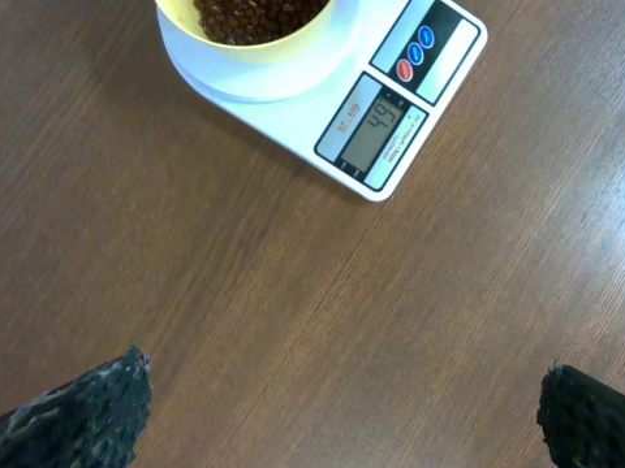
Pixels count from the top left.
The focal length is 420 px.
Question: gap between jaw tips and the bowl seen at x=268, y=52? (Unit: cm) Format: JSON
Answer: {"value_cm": 21.4}

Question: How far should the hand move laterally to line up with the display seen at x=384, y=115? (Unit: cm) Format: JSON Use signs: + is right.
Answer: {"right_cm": 2.3}

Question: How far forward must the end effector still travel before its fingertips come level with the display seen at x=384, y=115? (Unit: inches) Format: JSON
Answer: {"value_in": 9.1}

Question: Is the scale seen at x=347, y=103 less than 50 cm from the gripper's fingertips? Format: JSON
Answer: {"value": true}

